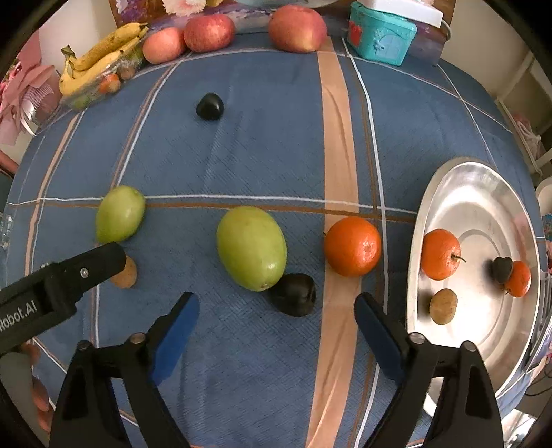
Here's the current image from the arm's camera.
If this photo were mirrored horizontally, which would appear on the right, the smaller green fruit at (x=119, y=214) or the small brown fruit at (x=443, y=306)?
the smaller green fruit
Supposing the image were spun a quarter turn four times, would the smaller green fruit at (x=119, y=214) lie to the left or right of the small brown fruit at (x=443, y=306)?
left
